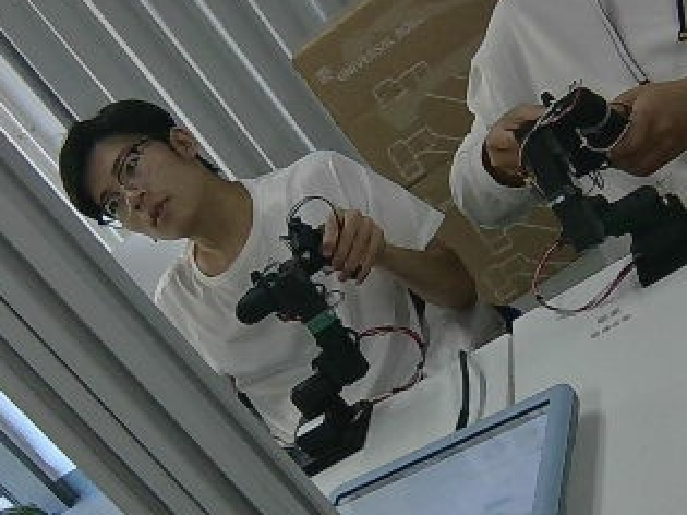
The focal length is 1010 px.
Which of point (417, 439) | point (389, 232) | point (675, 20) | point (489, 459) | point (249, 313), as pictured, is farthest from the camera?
point (389, 232)

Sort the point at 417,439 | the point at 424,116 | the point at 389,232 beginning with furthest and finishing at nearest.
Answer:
1. the point at 424,116
2. the point at 389,232
3. the point at 417,439

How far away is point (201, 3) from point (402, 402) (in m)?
2.388

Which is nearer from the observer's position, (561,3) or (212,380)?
(212,380)

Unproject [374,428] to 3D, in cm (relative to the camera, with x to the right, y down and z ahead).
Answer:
(3.5, 19.8, 116.7)

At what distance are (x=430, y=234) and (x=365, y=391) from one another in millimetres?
381

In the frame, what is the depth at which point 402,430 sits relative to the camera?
1.110 metres

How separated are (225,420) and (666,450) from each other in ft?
1.651

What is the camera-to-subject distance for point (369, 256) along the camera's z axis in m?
1.272

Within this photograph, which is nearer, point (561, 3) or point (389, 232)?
point (561, 3)

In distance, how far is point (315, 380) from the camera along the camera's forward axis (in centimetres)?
117.1

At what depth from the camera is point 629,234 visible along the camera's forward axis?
3.438 ft

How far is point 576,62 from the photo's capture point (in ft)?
4.450

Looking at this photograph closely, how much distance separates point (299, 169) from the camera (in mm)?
1611

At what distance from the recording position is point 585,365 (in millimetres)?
980

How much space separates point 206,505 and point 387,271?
1088 mm

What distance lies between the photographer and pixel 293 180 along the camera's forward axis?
5.252 ft

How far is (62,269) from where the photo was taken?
37.6cm

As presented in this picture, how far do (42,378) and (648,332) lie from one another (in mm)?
691

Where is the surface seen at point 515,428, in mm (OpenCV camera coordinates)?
(156, 155, 904)

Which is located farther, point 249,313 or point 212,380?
point 249,313

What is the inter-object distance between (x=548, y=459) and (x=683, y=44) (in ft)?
2.251

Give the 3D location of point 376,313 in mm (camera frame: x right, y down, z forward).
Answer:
(48, 82, 1493)
